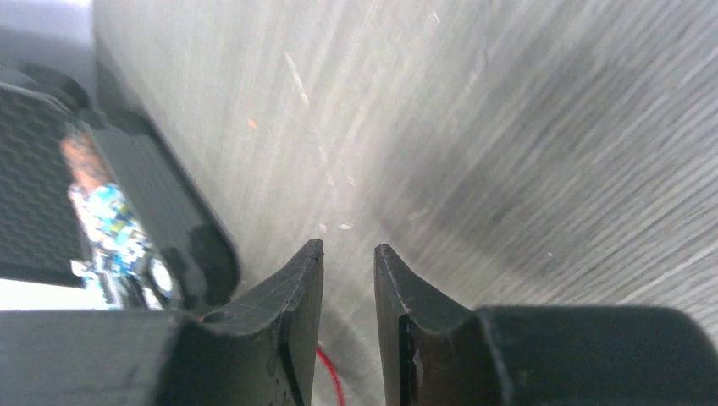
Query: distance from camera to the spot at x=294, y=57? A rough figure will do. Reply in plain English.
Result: The distance between the lens and the spot at x=294, y=57 is 190 millimetres.
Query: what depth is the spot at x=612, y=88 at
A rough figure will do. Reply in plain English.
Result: From where the picture was taken, the spot at x=612, y=88 is about 104 millimetres away.
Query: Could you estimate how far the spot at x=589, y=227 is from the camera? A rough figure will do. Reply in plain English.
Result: Looking through the camera, the spot at x=589, y=227 is about 117 millimetres away.
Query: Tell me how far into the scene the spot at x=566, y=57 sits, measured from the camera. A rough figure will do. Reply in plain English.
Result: The estimated depth of the spot at x=566, y=57 from the camera is 109 millimetres.
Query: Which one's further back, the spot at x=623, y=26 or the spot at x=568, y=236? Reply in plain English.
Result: Of the spot at x=623, y=26 and the spot at x=568, y=236, the more distant from the viewpoint is the spot at x=568, y=236.
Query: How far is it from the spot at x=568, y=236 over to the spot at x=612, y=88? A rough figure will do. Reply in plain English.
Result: The estimated distance from the spot at x=612, y=88 to the spot at x=568, y=236 is 48 millimetres.
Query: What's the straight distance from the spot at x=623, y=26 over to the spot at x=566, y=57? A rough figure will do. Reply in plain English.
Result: The estimated distance from the spot at x=566, y=57 to the spot at x=623, y=26 is 15 millimetres.
